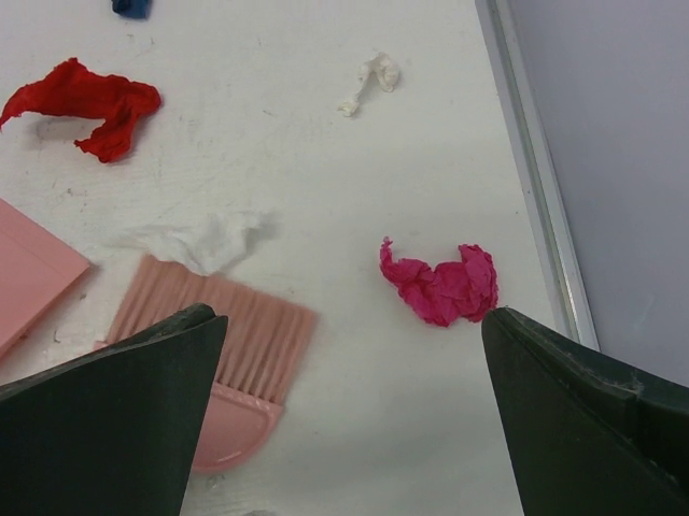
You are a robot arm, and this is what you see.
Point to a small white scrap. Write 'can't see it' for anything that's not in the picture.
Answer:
column 389, row 75
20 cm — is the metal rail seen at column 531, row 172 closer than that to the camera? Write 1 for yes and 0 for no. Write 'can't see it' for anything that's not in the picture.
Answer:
0
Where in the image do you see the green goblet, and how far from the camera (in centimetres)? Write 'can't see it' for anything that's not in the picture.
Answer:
can't see it
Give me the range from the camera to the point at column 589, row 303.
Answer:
35.5 cm
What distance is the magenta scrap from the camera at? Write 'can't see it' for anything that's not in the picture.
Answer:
30.4 cm
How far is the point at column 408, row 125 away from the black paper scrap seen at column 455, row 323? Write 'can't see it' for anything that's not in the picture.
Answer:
can't see it
